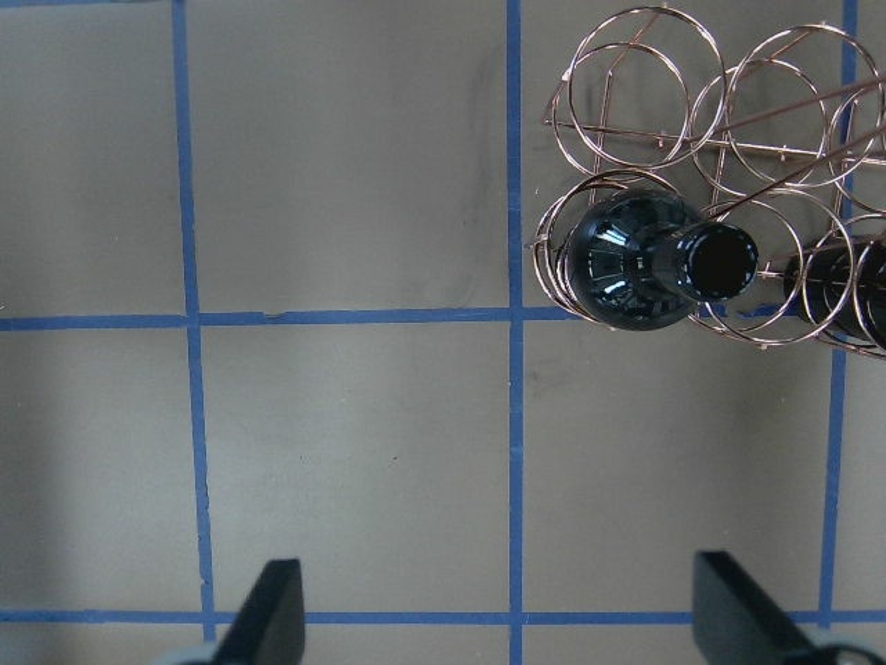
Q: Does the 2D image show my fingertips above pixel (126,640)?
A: Yes.
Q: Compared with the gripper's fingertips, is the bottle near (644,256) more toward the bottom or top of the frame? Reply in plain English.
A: The bottle near (644,256) is nearer the top of the frame than the gripper's fingertips.
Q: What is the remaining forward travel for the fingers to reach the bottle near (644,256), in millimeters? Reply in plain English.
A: The bottle near (644,256) lies ahead of the gripper tips, along the gripper axis, by 126 mm.
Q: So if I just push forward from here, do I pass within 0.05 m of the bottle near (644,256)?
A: no
